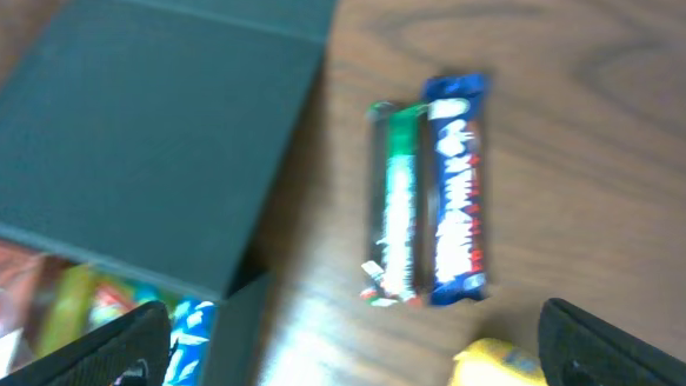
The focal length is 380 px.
Guess how far the spot at (113, 301) is from the lens. (in millimeters)

264

Guess how far the spot at (632, 248) is from the lens. (in millimeters)

244

Guess how far the spot at (526, 234) is from the lens. (in millimeters)

253

Guess how far the spot at (7, 140) is from the lens. (in millimeters)

248

Guess how far the spot at (439, 252) is from the lens. (in millimeters)

243

